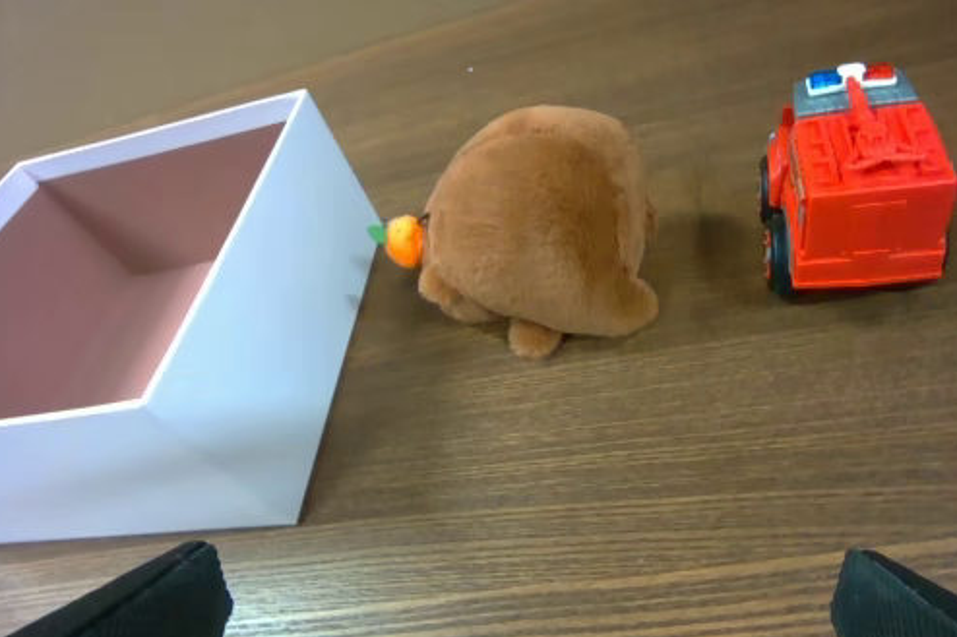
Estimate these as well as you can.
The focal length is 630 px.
Q1. Is it untrue that the brown plush seen at (545, 229) is not left of the red fire truck seen at (861, 182)?
A1. yes

Q2. Copying the photo's arrangement of the red fire truck seen at (861, 182) and the brown plush seen at (545, 229) onto a shelf, which side would the red fire truck seen at (861, 182) occupy, left or right?
A2. right

